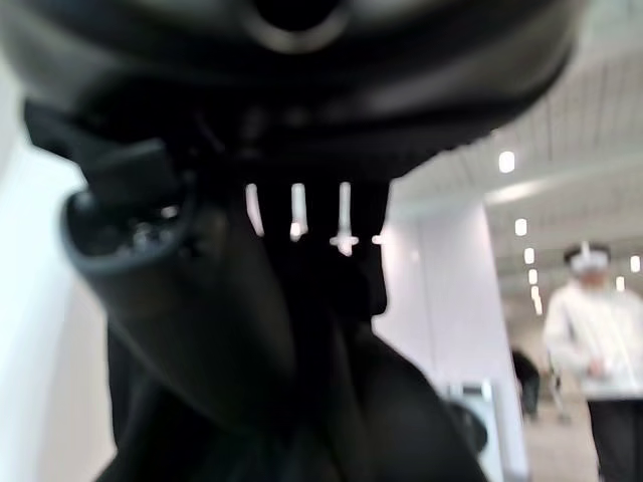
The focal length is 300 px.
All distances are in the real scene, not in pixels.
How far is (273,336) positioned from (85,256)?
3.8 centimetres

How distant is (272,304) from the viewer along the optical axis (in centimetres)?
6.6

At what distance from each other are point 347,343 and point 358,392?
0.041 ft

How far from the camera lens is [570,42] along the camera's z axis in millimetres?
51

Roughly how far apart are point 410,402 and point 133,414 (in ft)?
0.218

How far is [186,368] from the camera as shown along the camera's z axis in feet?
0.202

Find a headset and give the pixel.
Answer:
[587, 260]

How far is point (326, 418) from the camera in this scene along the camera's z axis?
6.8 cm

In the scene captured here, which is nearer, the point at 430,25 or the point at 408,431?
the point at 430,25

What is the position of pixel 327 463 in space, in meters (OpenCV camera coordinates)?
(0.001, 0.046, 0.066)

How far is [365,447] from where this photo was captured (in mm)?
67

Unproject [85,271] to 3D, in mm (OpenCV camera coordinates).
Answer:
(-40, 3, 52)

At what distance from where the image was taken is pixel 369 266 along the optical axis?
111mm

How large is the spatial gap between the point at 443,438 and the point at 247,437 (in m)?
0.046

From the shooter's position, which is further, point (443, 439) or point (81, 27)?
point (443, 439)

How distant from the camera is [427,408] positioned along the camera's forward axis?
7.5 centimetres

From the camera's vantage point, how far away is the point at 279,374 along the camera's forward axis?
0.068m
